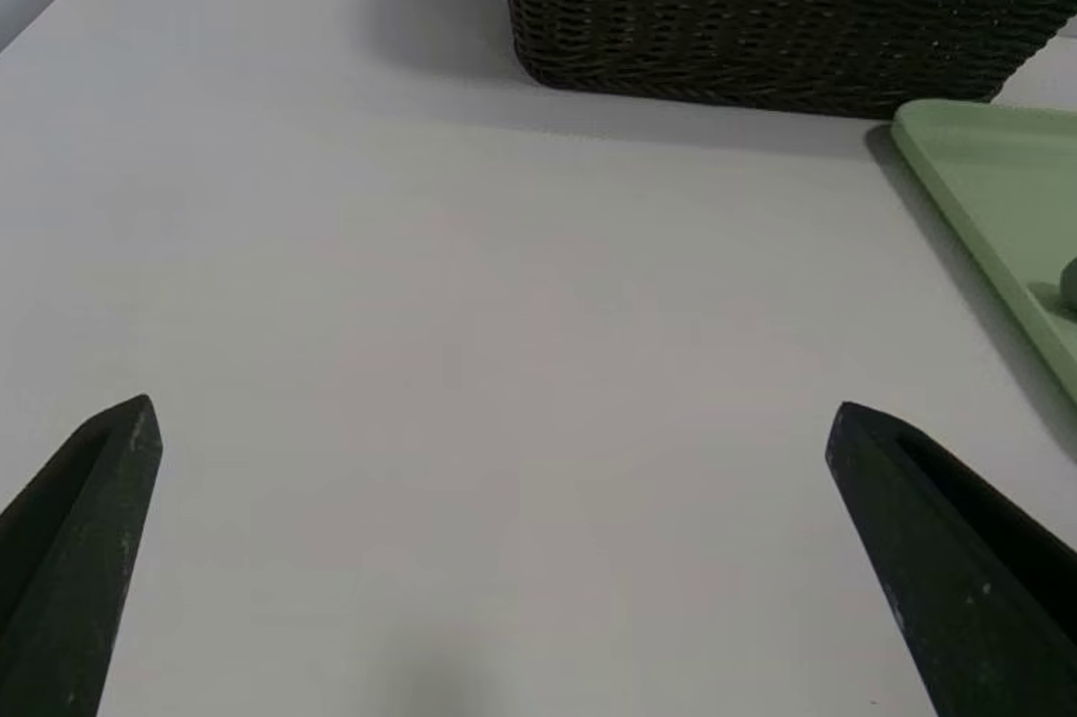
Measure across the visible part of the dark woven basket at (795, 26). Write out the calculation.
True span ≈ 24.2 cm
Edges: (512, 29), (1059, 29)
Span in pixels = 1059 − 512 = 547 px
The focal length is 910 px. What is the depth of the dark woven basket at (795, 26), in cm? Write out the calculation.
Distance = focal length × true span / span in pixels = 910 × 24.2 / 547 = 40.3 cm
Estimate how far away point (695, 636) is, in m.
0.215
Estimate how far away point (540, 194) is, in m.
0.365
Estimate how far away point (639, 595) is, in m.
0.223
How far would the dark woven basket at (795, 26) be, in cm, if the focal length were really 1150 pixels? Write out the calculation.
Distance = focal length × true span / span in pixels = 1150 × 24.2 / 547 = 50.9 cm
